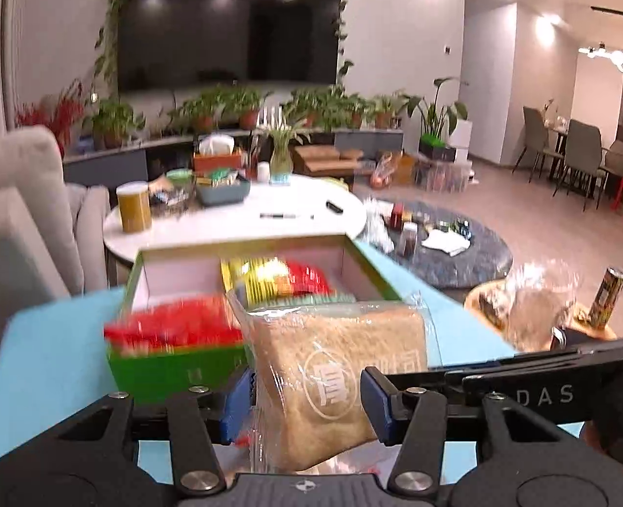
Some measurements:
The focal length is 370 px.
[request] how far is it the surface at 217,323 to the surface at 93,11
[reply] 2.49 m.
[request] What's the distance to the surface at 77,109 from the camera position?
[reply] 1.82 m.
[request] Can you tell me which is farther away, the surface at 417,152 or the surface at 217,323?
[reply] The surface at 417,152.
